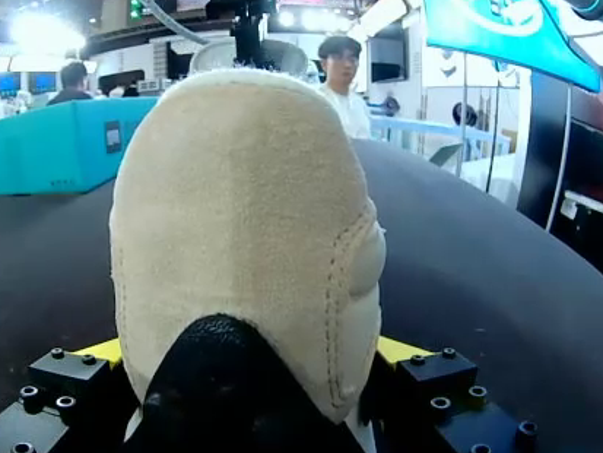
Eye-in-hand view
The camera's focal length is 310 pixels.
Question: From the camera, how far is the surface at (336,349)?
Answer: 6.3 centimeters

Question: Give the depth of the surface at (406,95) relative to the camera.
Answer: 493.4 centimeters

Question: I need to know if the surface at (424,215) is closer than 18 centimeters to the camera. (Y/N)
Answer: N

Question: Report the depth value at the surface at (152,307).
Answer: 5.9 centimeters

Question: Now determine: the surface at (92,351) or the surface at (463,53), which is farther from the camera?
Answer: the surface at (463,53)

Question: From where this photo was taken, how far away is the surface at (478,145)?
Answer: 252.2 centimeters

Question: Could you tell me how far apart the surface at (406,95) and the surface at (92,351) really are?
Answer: 574.1 centimeters

